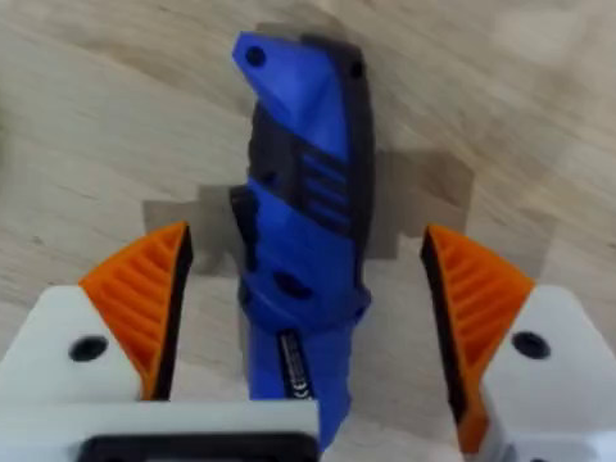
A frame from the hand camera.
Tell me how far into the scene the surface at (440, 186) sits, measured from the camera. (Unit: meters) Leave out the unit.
0.201
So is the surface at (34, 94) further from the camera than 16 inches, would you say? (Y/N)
N.
